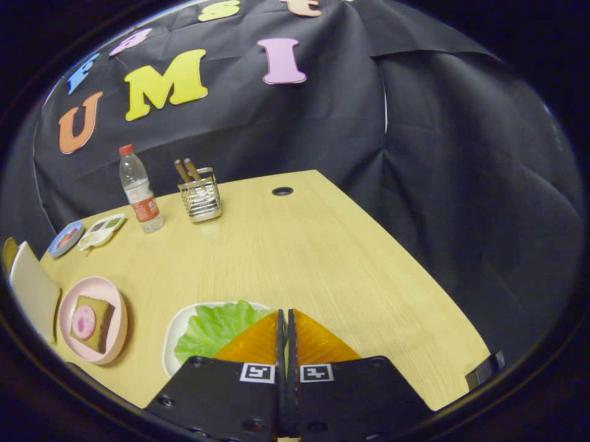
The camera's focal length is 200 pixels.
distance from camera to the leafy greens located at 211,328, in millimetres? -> 163 mm
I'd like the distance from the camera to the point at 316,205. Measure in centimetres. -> 45.9 cm
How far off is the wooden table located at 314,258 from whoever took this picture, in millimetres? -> 298 mm
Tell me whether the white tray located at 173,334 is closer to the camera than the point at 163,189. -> yes
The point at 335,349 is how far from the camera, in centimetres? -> 8.3 cm
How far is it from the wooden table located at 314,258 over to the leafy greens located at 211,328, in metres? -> 0.189 m
